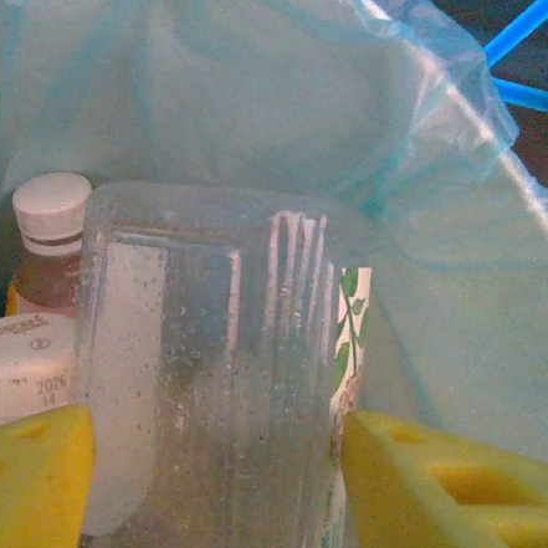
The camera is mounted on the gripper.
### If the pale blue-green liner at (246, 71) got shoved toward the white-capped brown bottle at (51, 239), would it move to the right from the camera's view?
no

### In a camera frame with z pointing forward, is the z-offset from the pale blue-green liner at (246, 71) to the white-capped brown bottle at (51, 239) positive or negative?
positive

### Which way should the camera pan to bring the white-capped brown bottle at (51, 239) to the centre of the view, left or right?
left

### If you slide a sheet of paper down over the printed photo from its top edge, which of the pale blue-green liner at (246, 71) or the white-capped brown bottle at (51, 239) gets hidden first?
the pale blue-green liner

